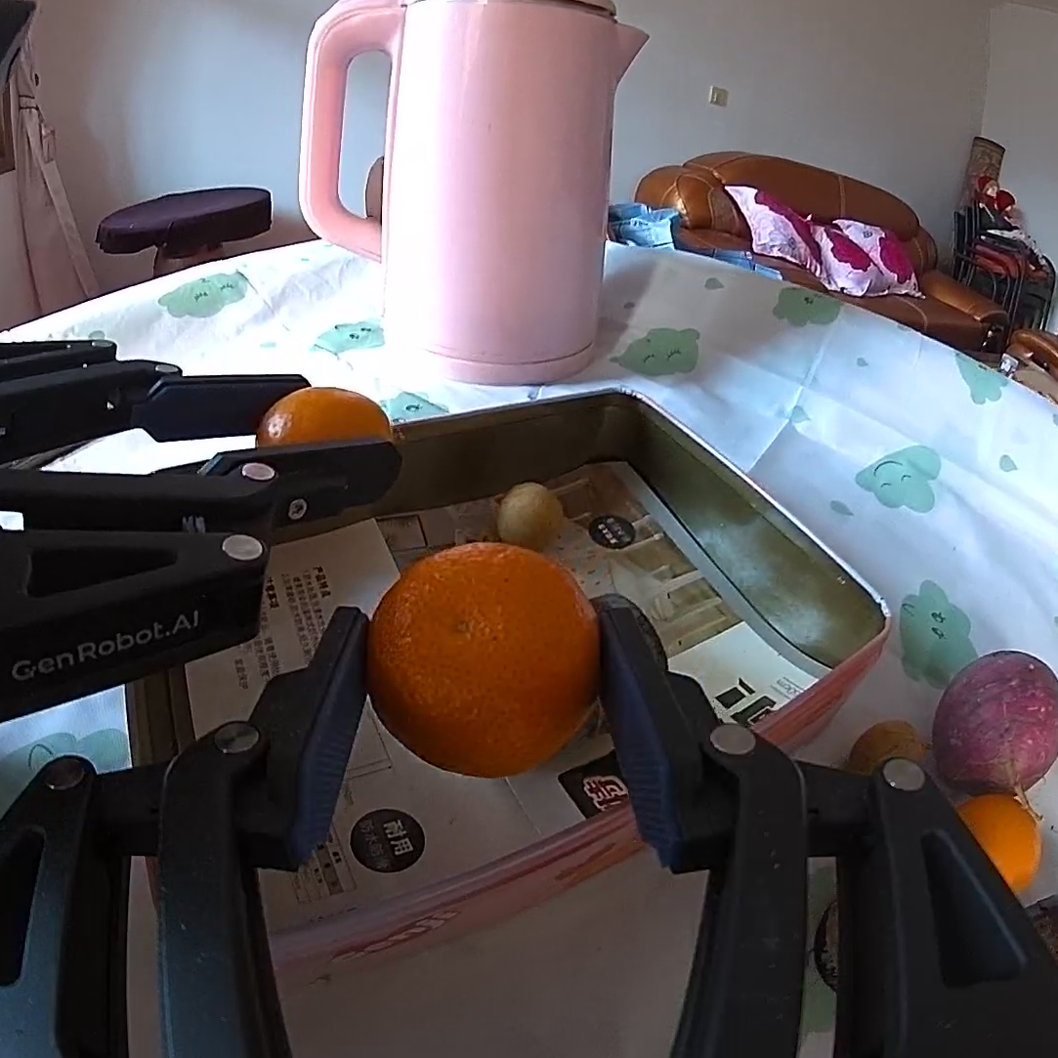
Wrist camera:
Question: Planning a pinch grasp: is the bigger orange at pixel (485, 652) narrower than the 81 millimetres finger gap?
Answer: Yes.

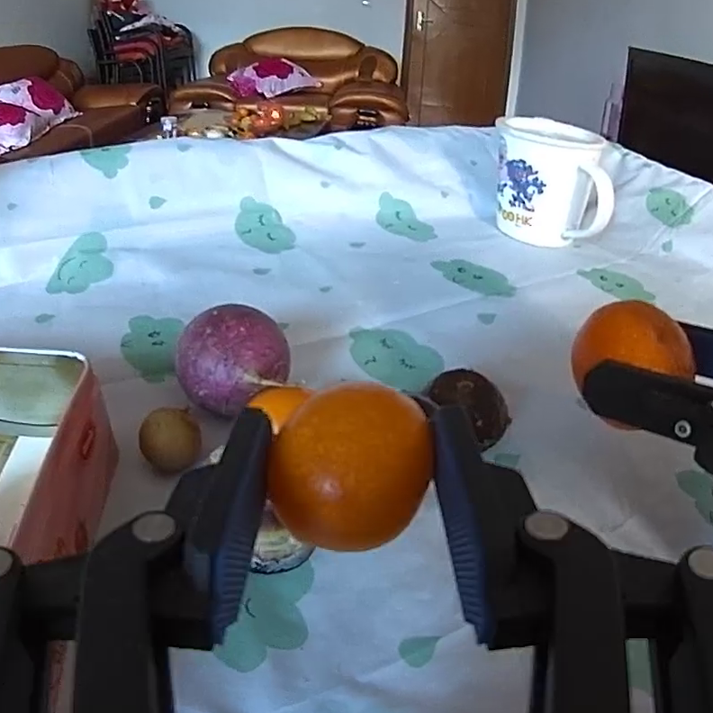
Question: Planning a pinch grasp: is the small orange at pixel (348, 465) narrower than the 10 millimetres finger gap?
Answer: No.

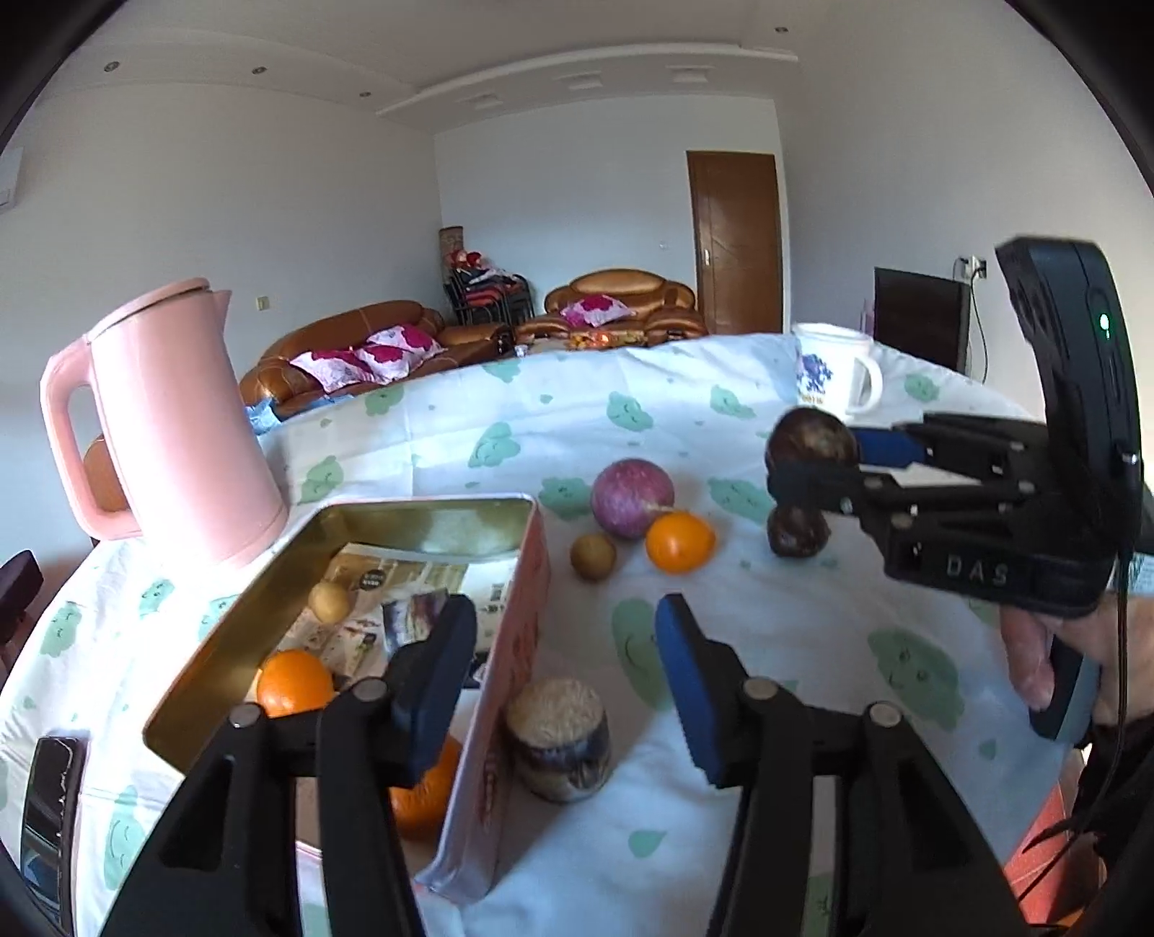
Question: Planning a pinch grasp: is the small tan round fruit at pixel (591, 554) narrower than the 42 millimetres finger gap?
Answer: Yes.

